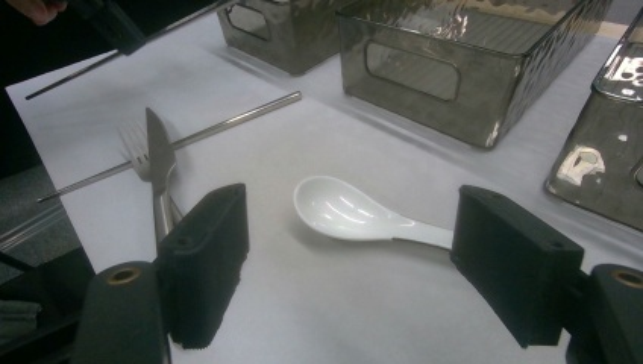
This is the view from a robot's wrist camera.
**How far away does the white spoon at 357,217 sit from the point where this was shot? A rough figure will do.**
21 cm

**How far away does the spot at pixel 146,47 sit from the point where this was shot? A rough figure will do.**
46 cm

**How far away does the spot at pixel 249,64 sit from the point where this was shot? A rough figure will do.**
39 cm

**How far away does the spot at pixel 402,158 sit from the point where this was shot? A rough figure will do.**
25 cm

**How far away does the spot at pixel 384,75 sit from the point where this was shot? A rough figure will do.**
27 cm

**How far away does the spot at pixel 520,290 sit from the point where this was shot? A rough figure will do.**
7 cm

